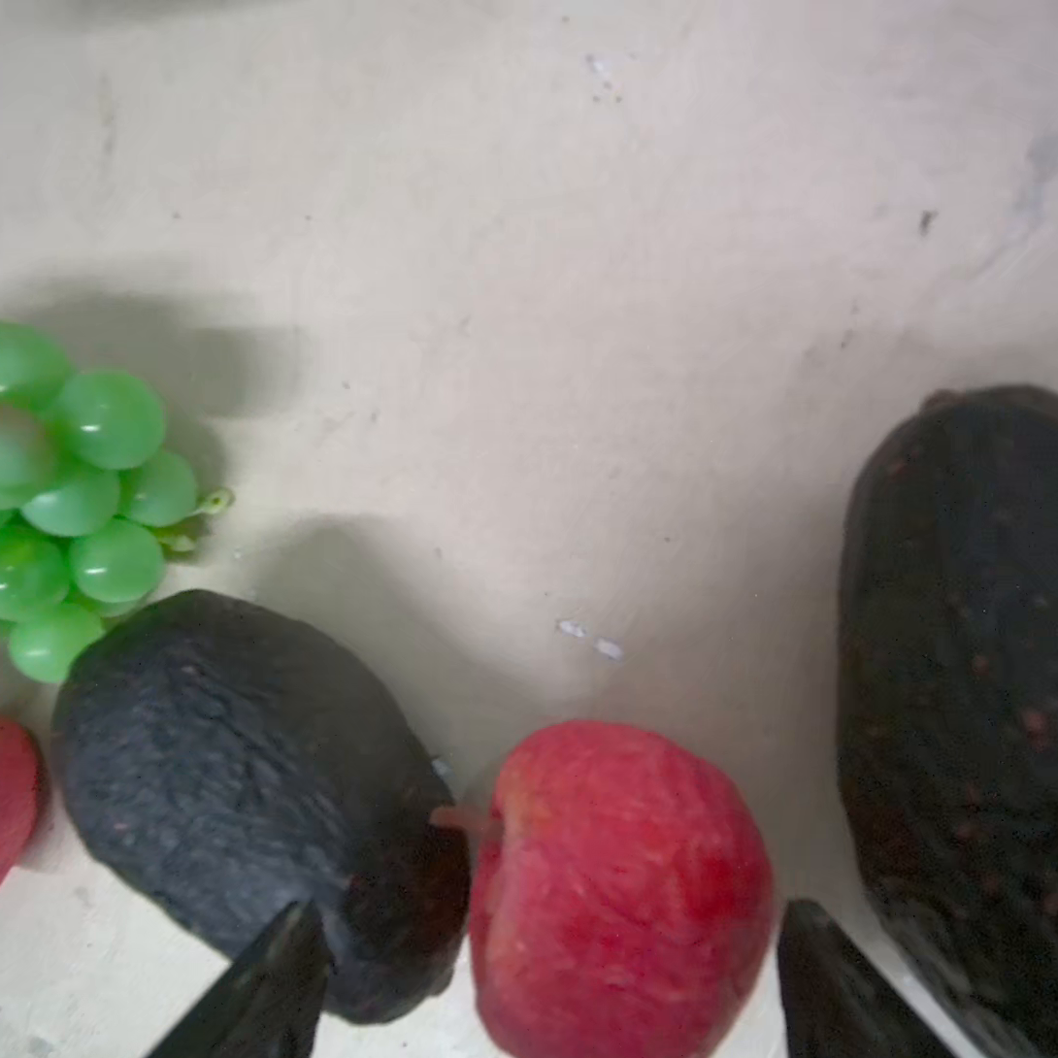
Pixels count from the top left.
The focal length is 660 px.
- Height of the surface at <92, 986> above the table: 0.0 cm
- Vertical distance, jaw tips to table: 5.2 cm
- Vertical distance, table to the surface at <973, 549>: 4.6 cm
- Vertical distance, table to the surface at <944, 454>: 3.8 cm
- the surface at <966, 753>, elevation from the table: 5.3 cm
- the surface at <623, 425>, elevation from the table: 0.0 cm
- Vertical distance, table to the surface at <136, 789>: 5.2 cm
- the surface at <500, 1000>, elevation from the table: 5.2 cm
